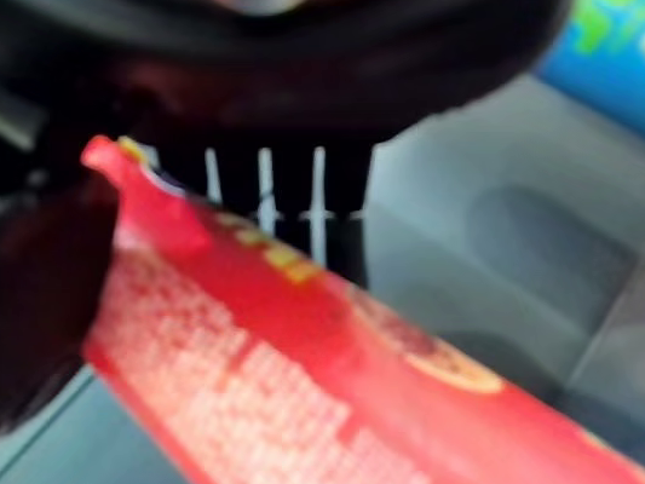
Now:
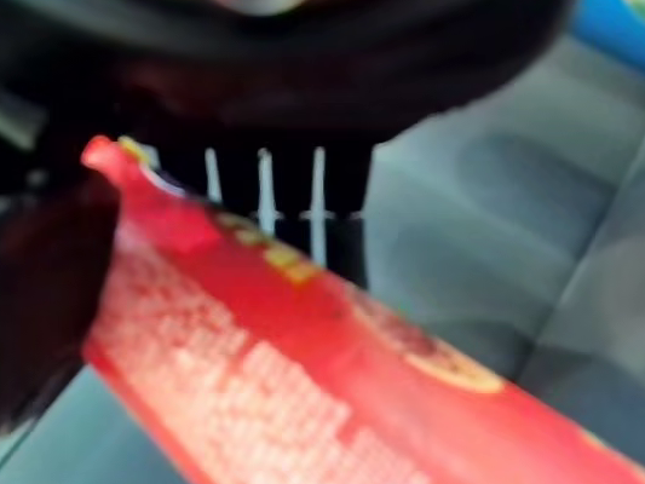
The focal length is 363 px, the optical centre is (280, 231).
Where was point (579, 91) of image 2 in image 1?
[596, 142]
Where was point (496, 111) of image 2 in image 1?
[506, 160]
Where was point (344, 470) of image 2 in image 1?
moved
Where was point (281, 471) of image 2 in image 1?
moved
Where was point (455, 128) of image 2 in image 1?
[460, 176]
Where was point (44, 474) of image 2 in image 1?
out of view
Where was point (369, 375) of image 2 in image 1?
moved
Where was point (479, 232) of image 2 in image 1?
[482, 295]
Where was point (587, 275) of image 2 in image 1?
[599, 353]
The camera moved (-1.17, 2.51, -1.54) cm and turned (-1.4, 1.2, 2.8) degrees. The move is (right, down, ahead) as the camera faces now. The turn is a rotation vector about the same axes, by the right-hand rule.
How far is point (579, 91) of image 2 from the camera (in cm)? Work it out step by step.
Match in image 1: (596, 142)
Lens distortion: small
Corrected for the turn = (596, 142) rotated by (1.4, -1.2, -2.8) degrees = (580, 119)
Shift in y = 119 − 91 = 28 px
Pixels from centre = 119 − 231 = -112 px
Depth = (focal length × move down − pixels from centre × move ahead) ÷ shift = (363 × 2.51 − (-112) × (-1.54)) ÷ 28 = (911.13 − 172.48) ÷ 28 = 738.65 ÷ 28 = 26.4 cm
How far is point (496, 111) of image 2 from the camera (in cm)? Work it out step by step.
Match in image 1: (506, 160)
Lens distortion: small
Corrected for the turn = (506, 160) rotated by (1.4, -1.2, -2.8) degrees = (493, 141)
Shift in y = 141 − 111 = 30 px
Pixels from centre = 141 − 231 = -90 px
Depth = (focal length × move down − pixels from centre × move ahead) ÷ shift = (363 × 2.51 − (-90) × (-1.54)) ÷ 30 = (911.13 − 138.6) ÷ 30 = 772.53 ÷ 30 = 25.8 cm
